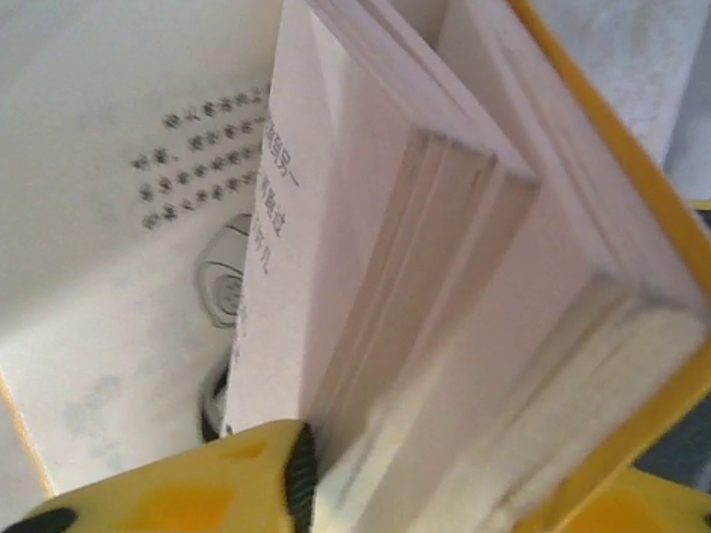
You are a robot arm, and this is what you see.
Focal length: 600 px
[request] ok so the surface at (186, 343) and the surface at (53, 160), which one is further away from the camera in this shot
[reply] the surface at (186, 343)
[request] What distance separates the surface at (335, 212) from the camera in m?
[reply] ~0.091 meters
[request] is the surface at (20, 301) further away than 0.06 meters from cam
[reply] yes
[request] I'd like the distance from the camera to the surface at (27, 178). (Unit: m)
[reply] ~0.095 meters
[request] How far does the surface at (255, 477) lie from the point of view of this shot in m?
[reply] ~0.074 meters
